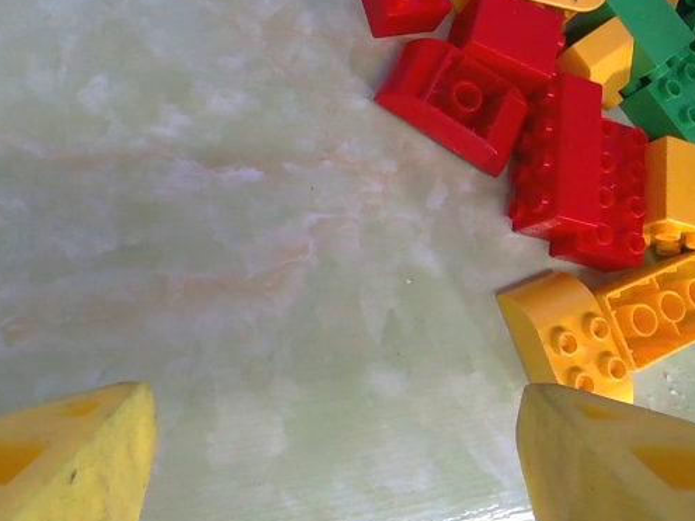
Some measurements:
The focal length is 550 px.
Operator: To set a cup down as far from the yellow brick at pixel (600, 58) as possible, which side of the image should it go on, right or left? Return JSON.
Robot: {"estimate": "left"}
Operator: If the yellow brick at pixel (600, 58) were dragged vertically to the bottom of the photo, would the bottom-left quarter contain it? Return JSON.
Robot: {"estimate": "no"}
